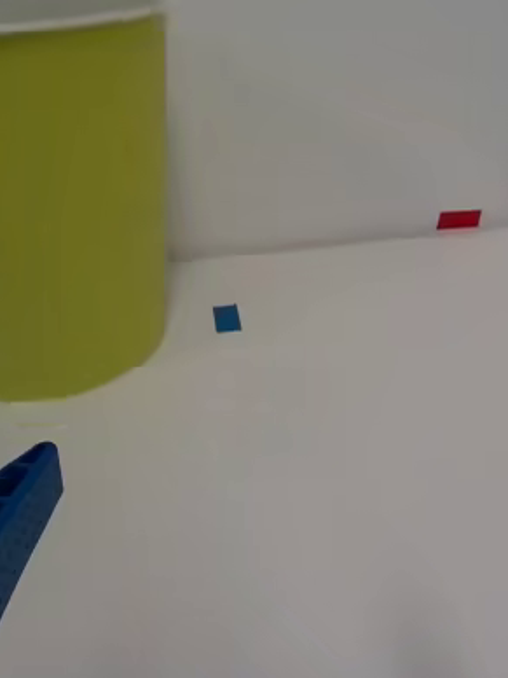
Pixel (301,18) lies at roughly 19.6 inches from the camera.
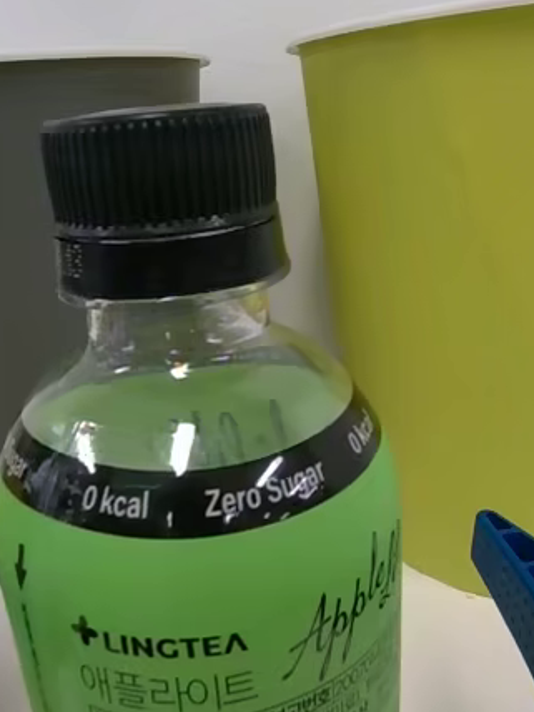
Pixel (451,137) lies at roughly 8.3 inches from the camera.
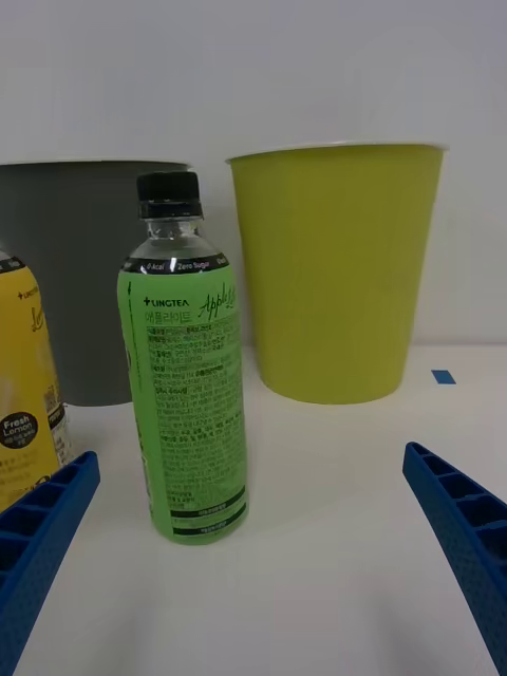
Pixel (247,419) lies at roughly 14.9 inches from the camera.
